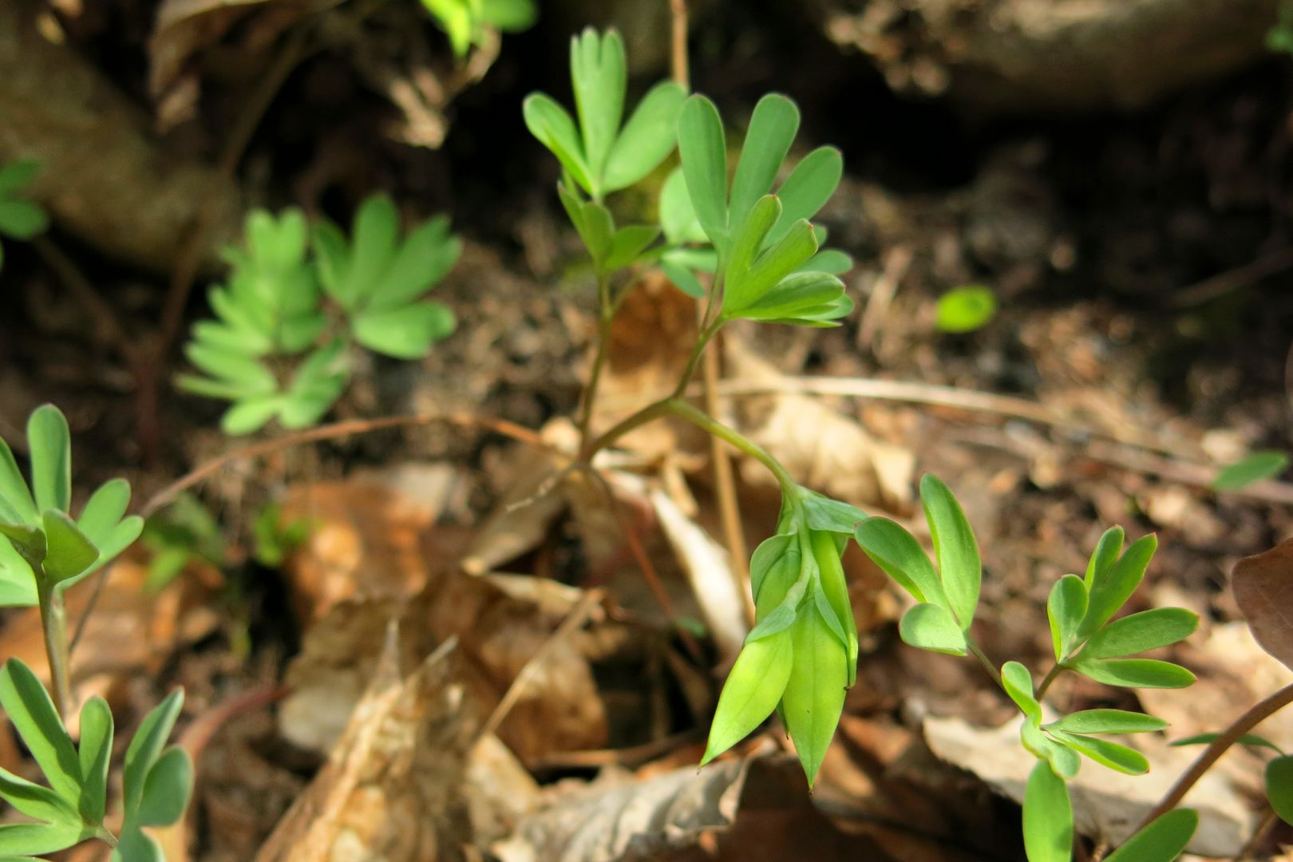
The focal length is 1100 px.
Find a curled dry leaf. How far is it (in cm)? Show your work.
Position in the image: (484, 651)
Endpoints: (292, 662), (626, 636)
Span in the image = √((626 − 292)² + (662 − 636)²) = 335 px
Real span ≈ 4.1 cm
Depth = focal length × real span / span in the image = 1100 × 4.1 / 335 = 13.5 cm
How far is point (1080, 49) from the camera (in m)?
0.18
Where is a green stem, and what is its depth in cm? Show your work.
Position in the image: (698, 421)
Endpoints: (621, 421), (796, 484)
Span in the image = √((796 − 621)² + (484 − 421)²) = 186 px
Real span ≈ 1.6 cm
Depth = focal length × real span / span in the image = 1100 × 1.6 / 186 = 9.5 cm
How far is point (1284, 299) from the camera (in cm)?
17.2
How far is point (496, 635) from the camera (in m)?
0.13
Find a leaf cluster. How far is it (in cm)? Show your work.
Position in the image: (794, 634)
Endpoints: (809, 784), (820, 496)
Span in the image = √((820 − 809)² + (784 − 496)²) = 288 px
Real span ≈ 2.2 cm
Depth = focal length × real span / span in the image = 1100 × 2.2 / 288 = 8.4 cm
